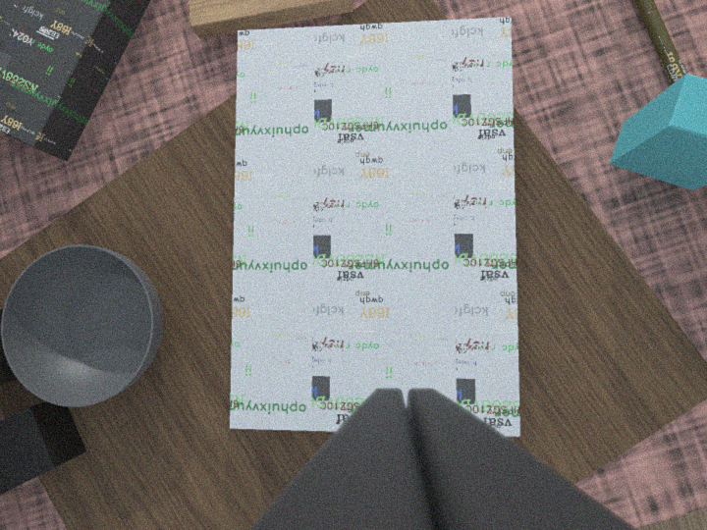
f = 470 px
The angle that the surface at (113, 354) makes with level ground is 0 degrees.
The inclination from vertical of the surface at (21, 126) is 90 degrees.
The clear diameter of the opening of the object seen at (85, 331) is 9 centimetres.
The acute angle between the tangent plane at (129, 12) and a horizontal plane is 90 degrees.
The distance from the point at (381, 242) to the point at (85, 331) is 20 centimetres.
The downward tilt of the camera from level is 83 degrees.
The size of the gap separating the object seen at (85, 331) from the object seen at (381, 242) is 4 centimetres.
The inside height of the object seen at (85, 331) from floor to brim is 3 centimetres.
